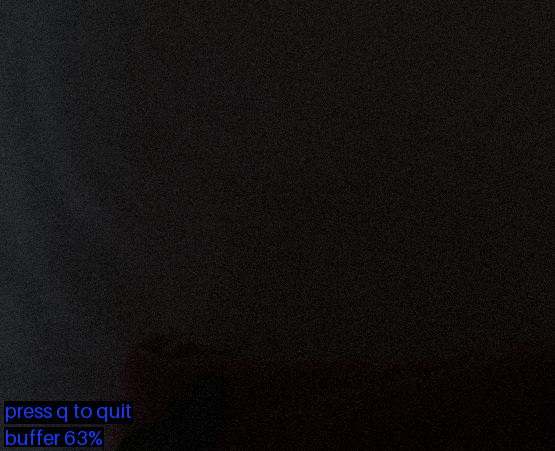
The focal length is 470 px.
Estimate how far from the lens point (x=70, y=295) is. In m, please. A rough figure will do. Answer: 0.19
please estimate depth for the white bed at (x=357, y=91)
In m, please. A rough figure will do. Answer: 0.19
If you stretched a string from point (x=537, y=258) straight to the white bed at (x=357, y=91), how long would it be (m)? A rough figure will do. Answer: 0.10
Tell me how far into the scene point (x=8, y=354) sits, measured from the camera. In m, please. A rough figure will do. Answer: 0.18
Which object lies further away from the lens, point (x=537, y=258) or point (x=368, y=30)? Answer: point (x=368, y=30)
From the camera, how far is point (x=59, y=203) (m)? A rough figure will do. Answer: 0.20
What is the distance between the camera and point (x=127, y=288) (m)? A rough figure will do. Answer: 0.18
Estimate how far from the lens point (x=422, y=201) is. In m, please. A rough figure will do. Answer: 0.18
